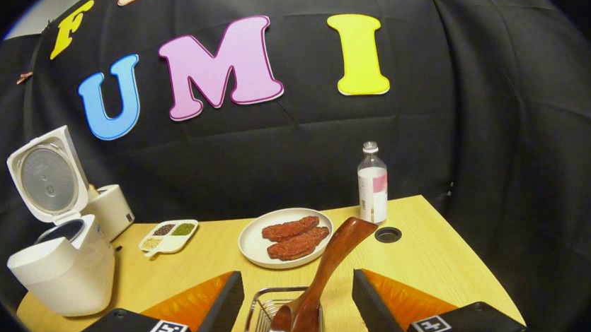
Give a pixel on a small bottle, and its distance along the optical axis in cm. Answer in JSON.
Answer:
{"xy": [374, 184], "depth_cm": 43.0}

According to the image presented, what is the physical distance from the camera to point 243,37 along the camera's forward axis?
1.812 feet

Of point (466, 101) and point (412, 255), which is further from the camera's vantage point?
point (466, 101)

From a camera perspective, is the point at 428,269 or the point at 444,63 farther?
the point at 444,63

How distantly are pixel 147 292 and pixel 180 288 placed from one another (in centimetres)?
8.3

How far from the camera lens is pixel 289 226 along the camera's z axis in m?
0.495

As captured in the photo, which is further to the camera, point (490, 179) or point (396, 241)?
point (490, 179)

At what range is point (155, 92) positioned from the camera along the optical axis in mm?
586

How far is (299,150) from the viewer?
2.183 feet

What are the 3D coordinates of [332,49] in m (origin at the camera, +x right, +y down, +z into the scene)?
(0.107, -0.388, 0.579)

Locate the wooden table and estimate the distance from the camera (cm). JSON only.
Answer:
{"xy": [450, 255], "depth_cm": 30.7}

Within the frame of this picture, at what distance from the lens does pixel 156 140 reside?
0.634 meters

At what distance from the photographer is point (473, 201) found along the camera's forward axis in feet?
1.976

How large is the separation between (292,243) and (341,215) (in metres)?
0.160

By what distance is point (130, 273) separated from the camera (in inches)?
14.74

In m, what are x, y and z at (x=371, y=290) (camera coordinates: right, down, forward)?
(0.043, 0.080, 0.105)

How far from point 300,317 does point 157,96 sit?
2.422 ft

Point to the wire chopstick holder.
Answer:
(262, 321)

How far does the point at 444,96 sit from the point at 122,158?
1153 millimetres

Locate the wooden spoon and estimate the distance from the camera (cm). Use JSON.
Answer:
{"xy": [328, 271], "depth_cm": 18.9}

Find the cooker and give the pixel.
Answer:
[63, 265]

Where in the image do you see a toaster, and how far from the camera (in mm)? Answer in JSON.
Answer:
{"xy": [112, 208], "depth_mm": 551}

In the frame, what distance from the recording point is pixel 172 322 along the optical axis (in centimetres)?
6.6
